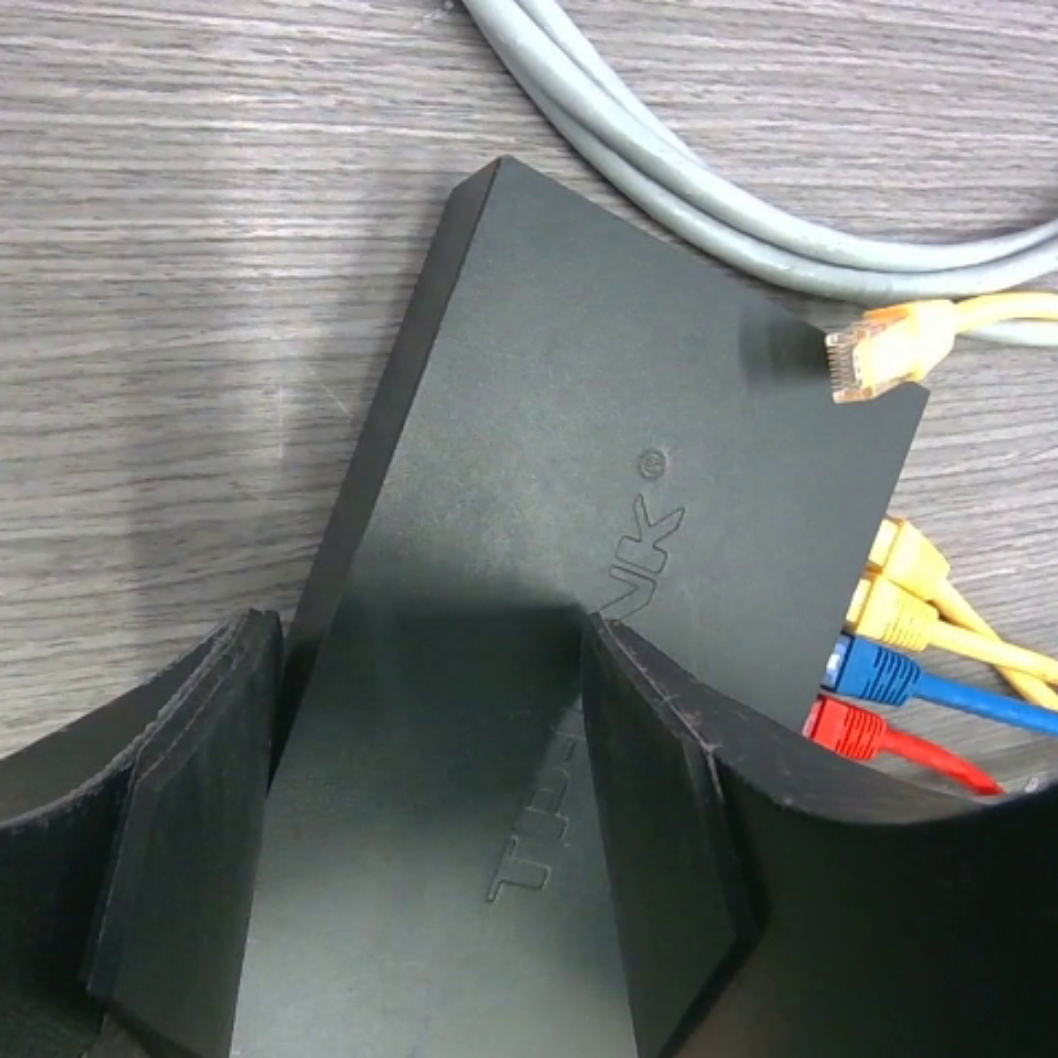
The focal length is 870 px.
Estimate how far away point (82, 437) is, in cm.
14.3
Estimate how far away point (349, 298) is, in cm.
15.4
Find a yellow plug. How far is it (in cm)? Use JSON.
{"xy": [884, 351], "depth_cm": 14.7}
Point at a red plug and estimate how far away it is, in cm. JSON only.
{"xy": [847, 728], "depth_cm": 18.5}
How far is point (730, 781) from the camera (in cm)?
7.8
